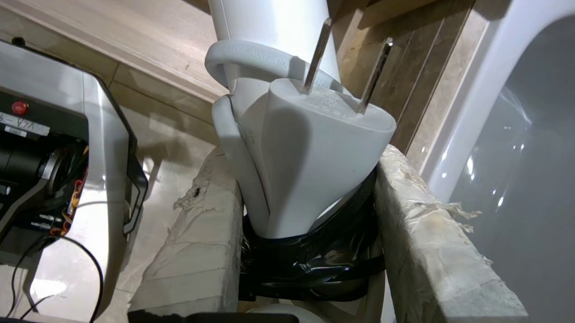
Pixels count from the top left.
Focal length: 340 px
Operator: Give the 3D distance separating the point at (107, 125) and the point at (114, 125). Report lengths in mm.
Robot: 11 mm
Operator: Depth to the point at (94, 161), please. Report lengths in mm.
Robot: 625 mm
Operator: Tell me the distance from the viewpoint to the point at (84, 156). Report lengths in mm.
Robot: 622 mm
Operator: How far is the point at (107, 125) from where the picture was taken (mm)?
Robot: 643 mm
Operator: Checking: how far is the point at (118, 168) from my camera right now (mm)?
Robot: 662 mm
